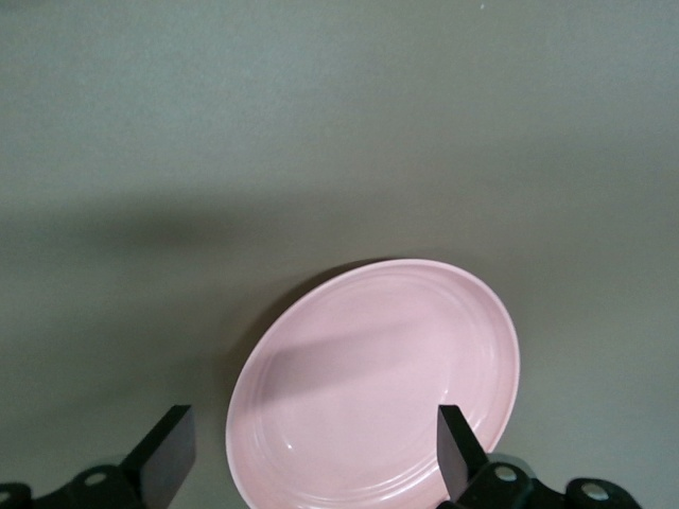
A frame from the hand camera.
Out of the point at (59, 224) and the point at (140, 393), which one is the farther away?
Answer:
the point at (140, 393)
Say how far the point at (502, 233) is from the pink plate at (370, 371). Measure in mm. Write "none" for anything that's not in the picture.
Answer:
130 millimetres
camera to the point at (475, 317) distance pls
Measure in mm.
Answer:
274 millimetres
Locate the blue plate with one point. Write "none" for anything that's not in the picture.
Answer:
none
